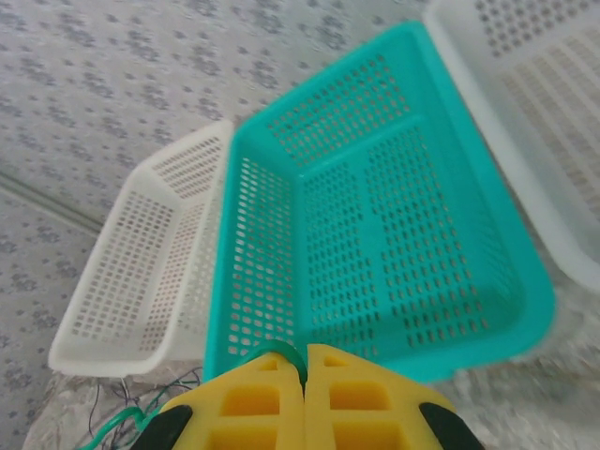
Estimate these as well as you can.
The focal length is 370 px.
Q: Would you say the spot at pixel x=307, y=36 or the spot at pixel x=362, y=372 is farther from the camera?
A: The spot at pixel x=307, y=36
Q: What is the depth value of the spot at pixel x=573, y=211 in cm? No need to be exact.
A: 29 cm
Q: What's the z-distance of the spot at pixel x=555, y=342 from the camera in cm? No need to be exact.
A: 26 cm
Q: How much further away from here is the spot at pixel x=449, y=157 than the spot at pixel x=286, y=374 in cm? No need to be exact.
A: 27 cm
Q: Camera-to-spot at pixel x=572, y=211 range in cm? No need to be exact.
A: 29 cm
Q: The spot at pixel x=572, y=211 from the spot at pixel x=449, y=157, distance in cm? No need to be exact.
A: 11 cm
